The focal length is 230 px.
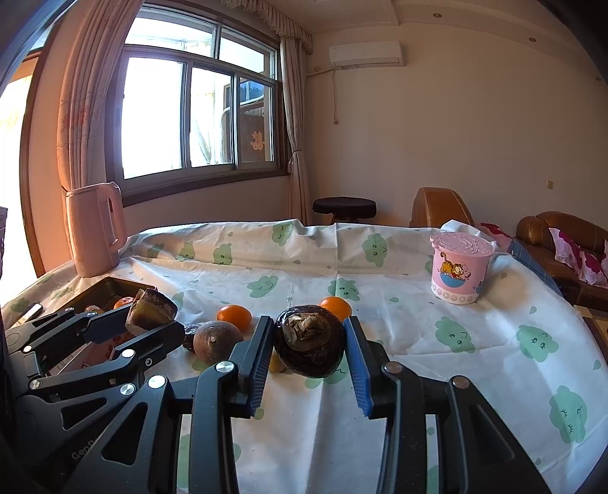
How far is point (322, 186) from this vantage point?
8.363 feet

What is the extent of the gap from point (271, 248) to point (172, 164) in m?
1.376

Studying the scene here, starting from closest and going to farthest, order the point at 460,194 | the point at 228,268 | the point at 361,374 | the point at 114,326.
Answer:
the point at 361,374 → the point at 114,326 → the point at 228,268 → the point at 460,194

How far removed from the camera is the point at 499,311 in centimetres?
23.5

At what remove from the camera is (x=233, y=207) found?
1.747 m

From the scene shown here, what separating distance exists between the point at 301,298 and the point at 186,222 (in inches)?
53.63

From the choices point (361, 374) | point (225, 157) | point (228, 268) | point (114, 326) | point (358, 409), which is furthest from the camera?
point (225, 157)

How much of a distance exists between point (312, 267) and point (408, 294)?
0.167 metres

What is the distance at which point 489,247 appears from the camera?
0.873ft

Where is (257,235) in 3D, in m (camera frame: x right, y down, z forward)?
(-0.096, -0.052, 0.446)

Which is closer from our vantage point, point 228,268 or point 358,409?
point 358,409

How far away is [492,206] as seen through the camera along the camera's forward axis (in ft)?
5.817

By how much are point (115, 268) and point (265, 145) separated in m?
2.128

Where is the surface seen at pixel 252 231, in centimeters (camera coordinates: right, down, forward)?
(-10.8, -6.0, 45.3)

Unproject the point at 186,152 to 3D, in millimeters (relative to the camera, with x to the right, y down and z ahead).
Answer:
(-824, -749, 1325)

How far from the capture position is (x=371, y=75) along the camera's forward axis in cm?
182.5

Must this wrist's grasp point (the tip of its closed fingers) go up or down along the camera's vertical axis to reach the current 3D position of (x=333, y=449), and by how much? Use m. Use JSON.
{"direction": "down", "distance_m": 0.098}

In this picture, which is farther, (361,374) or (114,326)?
(114,326)

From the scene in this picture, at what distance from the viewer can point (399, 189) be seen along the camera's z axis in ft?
7.219

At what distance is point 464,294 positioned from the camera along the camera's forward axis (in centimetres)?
27.5

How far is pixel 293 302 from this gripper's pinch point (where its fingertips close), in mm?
182

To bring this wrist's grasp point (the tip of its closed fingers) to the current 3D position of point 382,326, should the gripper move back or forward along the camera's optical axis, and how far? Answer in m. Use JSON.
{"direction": "forward", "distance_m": 0.126}

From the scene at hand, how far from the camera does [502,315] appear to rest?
22.5 cm

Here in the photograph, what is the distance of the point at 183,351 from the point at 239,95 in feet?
6.846

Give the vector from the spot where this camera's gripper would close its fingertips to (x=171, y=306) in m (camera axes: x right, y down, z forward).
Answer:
(-0.092, -0.006, 0.007)

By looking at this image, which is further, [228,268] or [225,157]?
[225,157]

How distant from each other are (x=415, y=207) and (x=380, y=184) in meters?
0.772
